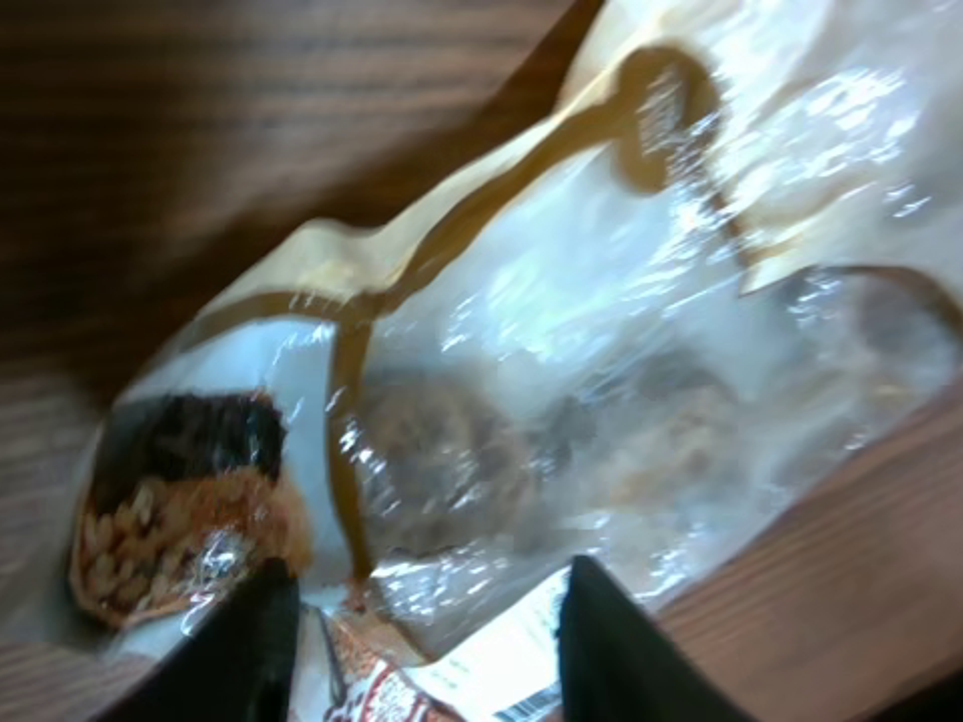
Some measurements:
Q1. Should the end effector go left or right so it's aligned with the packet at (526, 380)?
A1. Right, no doubt.

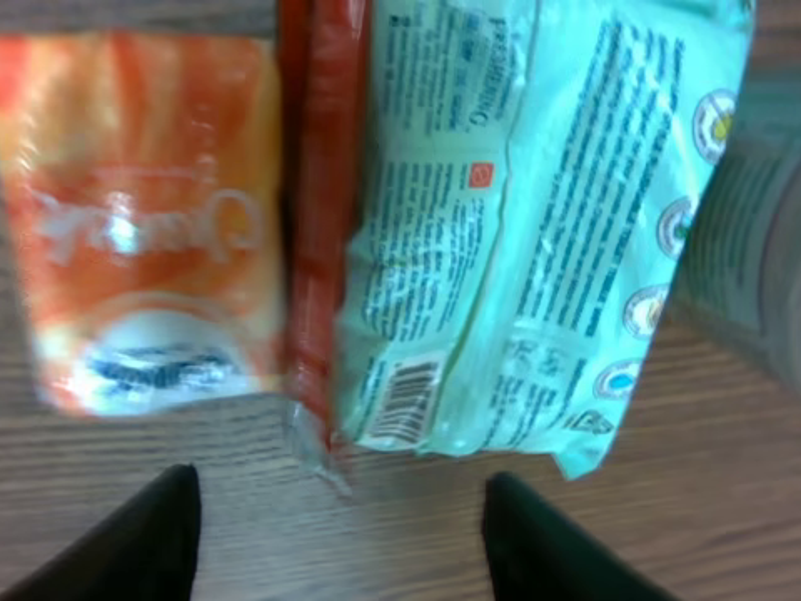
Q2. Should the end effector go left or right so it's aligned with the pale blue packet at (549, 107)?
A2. Right, no doubt.

